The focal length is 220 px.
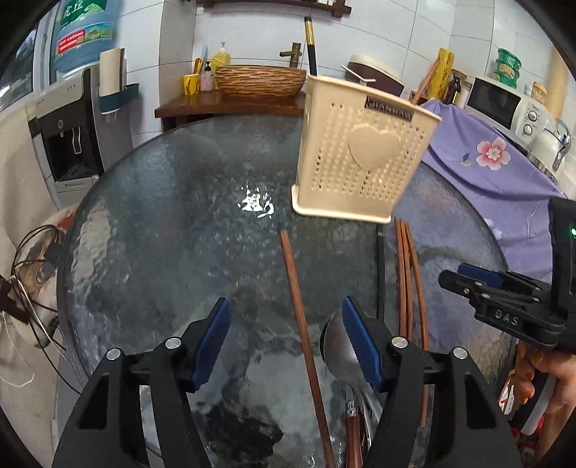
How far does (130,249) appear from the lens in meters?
0.193

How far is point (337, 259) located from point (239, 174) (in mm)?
193

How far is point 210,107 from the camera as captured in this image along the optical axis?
65.6 centimetres

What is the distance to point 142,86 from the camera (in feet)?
1.870

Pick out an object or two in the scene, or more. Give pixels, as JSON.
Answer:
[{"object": "metal spoon", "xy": [338, 346]}, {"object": "round glass table", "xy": [151, 223]}]

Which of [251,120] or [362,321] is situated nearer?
[362,321]

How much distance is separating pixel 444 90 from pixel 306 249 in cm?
132.1

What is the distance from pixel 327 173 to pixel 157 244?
0.195 metres

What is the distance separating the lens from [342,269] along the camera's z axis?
0.215m

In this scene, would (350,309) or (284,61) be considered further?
(284,61)

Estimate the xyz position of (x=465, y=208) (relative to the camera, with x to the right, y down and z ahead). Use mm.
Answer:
(399, -74, 375)

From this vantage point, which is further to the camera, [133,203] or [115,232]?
[133,203]

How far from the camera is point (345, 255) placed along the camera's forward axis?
0.228m

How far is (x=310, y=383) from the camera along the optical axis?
0.441ft

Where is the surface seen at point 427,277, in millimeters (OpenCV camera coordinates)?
(164, 41, 222)

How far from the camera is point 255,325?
164mm

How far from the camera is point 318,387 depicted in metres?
0.132

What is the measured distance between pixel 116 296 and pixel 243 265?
0.129 meters
